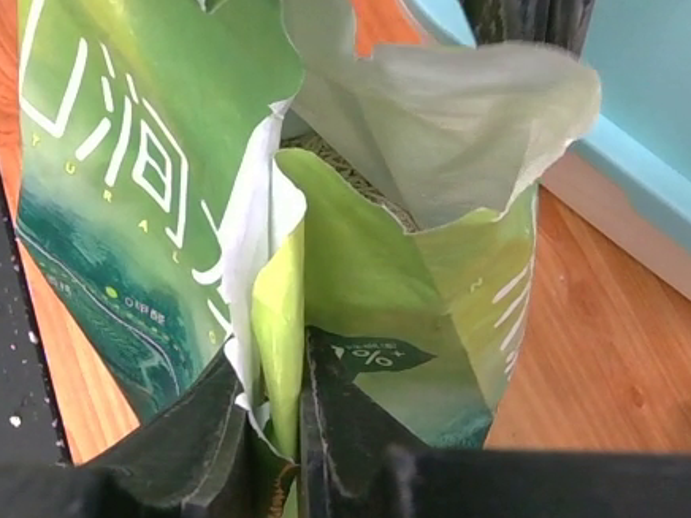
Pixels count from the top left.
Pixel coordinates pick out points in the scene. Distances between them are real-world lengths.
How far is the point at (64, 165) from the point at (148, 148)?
40 mm
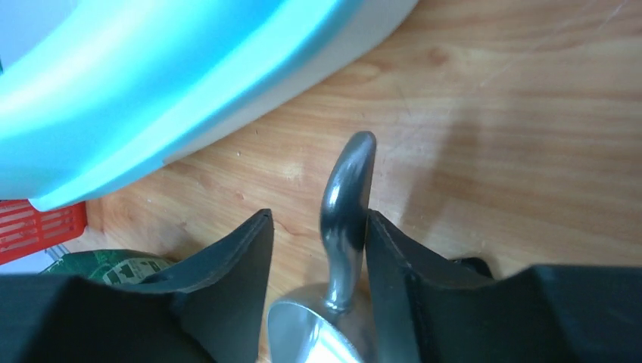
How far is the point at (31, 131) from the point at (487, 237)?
215 mm
